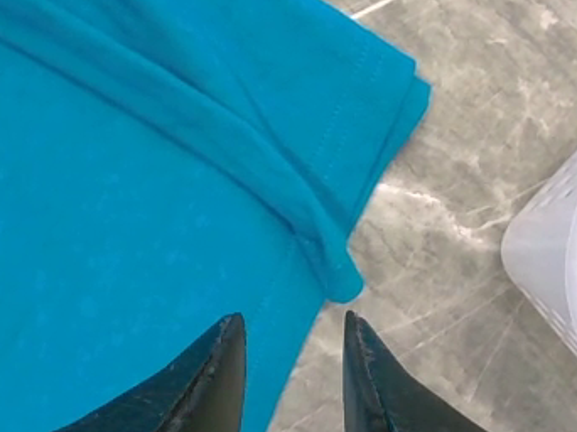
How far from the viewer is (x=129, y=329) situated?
229mm

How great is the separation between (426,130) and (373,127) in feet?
0.09

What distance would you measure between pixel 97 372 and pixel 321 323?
8.2cm

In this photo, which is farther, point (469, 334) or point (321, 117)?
point (469, 334)

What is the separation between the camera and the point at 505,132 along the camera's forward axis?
268 mm

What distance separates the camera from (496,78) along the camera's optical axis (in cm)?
26.7

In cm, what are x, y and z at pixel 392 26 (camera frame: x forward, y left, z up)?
(25.6, -4.0, 7.2)

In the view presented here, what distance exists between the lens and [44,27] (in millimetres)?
215

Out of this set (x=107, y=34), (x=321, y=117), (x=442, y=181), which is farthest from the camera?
(x=442, y=181)

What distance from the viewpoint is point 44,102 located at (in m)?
0.22

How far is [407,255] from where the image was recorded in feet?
0.84

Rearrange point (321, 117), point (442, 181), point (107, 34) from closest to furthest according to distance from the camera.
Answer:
point (107, 34) → point (321, 117) → point (442, 181)

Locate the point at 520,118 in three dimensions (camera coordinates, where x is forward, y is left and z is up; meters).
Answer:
(0.270, -0.095, 0.040)

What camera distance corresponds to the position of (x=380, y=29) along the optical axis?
0.26 m

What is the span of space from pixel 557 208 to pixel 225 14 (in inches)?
5.06

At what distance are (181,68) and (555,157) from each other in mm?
158

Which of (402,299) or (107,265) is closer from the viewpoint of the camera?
(107,265)

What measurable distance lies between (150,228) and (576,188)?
5.65 inches

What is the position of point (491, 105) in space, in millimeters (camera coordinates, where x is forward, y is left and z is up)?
(267, -82, 44)

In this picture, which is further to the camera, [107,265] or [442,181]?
[442,181]

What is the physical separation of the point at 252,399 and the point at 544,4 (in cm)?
19.7

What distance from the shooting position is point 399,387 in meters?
0.10

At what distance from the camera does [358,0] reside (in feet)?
0.83
